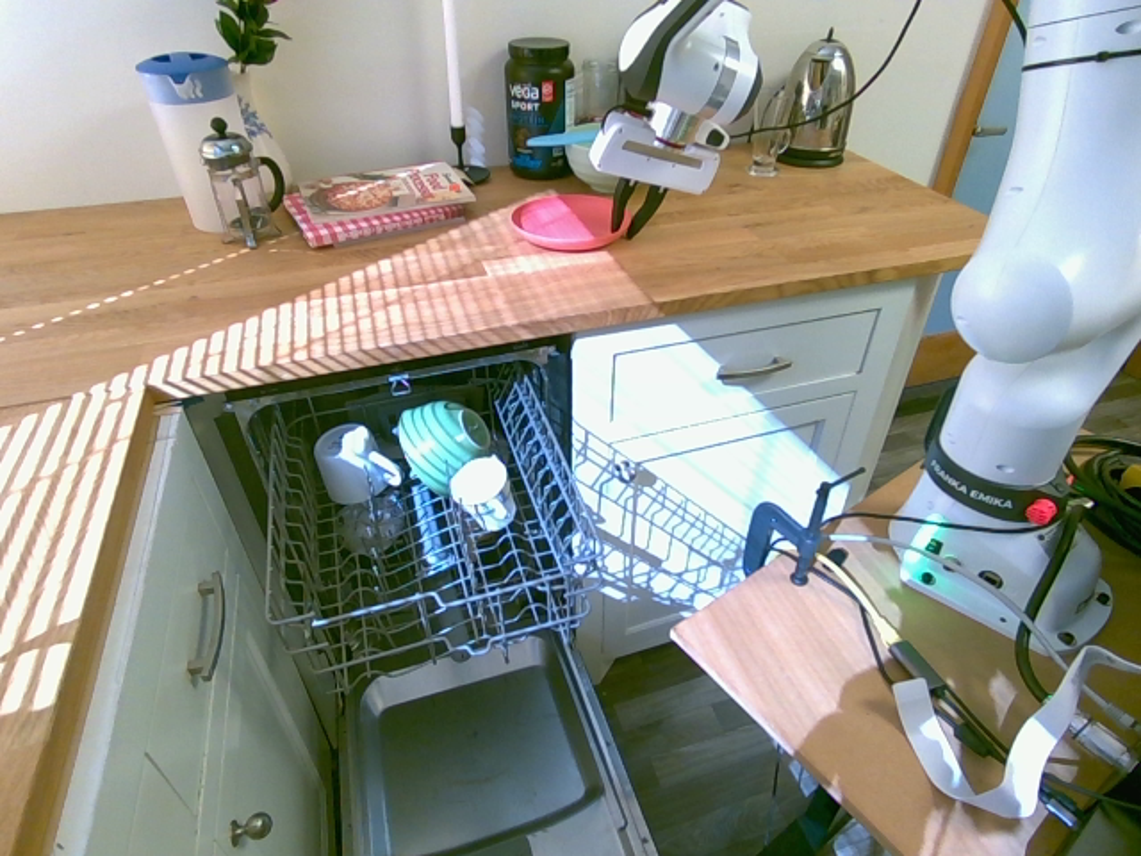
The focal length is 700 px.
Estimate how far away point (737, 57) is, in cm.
84.2
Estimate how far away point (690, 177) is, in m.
1.058
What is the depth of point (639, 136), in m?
0.985
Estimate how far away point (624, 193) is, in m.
1.052
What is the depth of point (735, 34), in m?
0.859
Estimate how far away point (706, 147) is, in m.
1.020
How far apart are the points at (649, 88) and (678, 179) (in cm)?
22.2
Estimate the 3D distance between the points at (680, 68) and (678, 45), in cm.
2.8
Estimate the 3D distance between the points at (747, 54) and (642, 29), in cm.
13.5
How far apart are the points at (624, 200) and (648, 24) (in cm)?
27.9
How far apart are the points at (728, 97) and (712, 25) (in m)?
0.108
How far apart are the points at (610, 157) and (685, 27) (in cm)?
23.8
